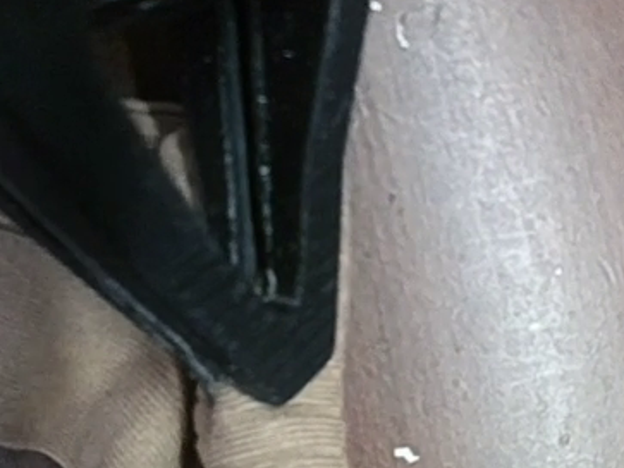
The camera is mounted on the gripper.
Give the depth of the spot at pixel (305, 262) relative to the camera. 8.1 cm.
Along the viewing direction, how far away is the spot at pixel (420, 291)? 11.2 cm.
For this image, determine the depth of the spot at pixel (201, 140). 8.7 cm.
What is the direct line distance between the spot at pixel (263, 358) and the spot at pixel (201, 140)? 3.5 cm.
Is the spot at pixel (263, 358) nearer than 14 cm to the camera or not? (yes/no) Yes.
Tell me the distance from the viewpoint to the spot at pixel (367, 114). 11.6 cm.
